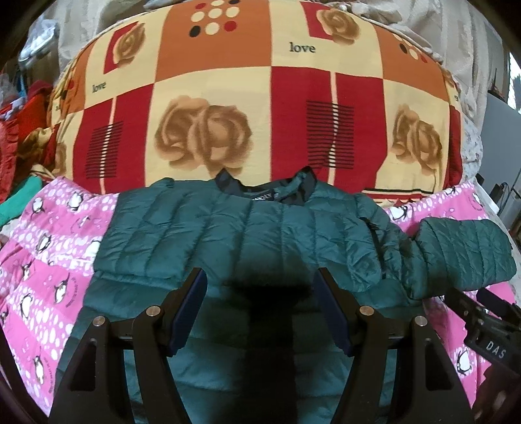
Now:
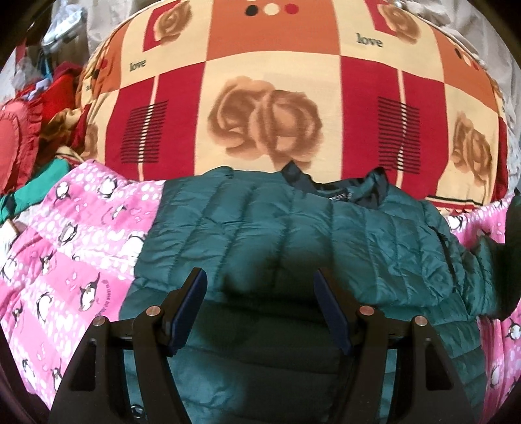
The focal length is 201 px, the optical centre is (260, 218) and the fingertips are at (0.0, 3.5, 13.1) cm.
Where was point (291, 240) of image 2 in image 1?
[207, 234]
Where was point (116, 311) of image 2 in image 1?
[81, 300]
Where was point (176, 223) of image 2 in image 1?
[124, 226]
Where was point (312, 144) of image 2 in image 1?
[243, 152]
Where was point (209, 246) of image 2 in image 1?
[144, 242]
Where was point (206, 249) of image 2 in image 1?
[142, 245]
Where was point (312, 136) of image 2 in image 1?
[242, 144]
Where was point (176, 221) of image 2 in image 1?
[123, 225]
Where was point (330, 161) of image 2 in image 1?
[259, 166]
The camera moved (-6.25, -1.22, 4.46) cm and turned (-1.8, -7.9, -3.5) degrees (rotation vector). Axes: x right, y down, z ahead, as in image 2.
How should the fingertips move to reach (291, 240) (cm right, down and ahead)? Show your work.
Match in image 1: (207, 234)
Lens distortion: small
Without the rotation = (207, 234) rotated by (1.8, 7.9, 3.5) degrees = (235, 225)
Parallax in x = 235 - 291 = -56 px
Pixels from centre = 235 - 260 = -25 px
Depth = (focal length · move right - pixels from centre · move ahead) / parallax = (201 · (-6.25) - (-25) · 4.46) / (-56) = (-1256.25 - (-111.5)) / (-56) = -1144.75 / (-56) = 20.4 cm
Right of the camera = (x - centre x) · depth / focal length = (291 - 260) · 20.4 / 201 = 3.1 cm
Down from the camera = (y - centre y) · depth / focal length = (240 - 218) · 20.4 / 201 = 2.2 cm
Offset = (right, down, depth) - fingertips = (3.1, 2.2, 20.4) - (0.0, 3.5, 13.1) = (3.1, -1.3, 7.3) cm
Is that point where the fingertips would close? no
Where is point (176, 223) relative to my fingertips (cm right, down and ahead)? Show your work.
Match in image 1: (124, 226)
Lens distortion: too large to triangulate
Depth by eye ≈ 21.0 cm
Right of the camera ≈ -9.4 cm
Down from the camera ≈ 0.5 cm
Offset = (right, down, depth) - fingertips = (-9.4, 0.5, 21.0) - (0.0, 3.5, 13.1) = (-9.4, -3.0, 7.9) cm
Is that point where the fingertips would close? no
